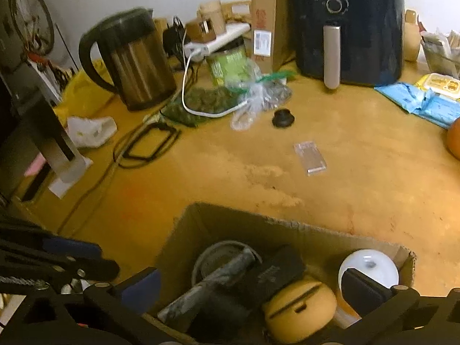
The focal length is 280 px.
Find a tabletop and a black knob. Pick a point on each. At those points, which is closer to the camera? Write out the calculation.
Tabletop: pixel (385, 183), depth ≈ 36.4 cm
Black knob: pixel (282, 119), depth ≈ 48.0 cm
Depths: 36.4 < 48.0
Closer to the camera: tabletop
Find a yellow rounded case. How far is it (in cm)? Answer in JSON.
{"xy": [298, 311], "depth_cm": 23.5}
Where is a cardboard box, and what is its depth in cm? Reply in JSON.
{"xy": [293, 231], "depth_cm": 26.9}
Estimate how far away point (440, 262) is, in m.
0.272
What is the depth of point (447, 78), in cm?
44.7
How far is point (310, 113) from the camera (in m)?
0.504
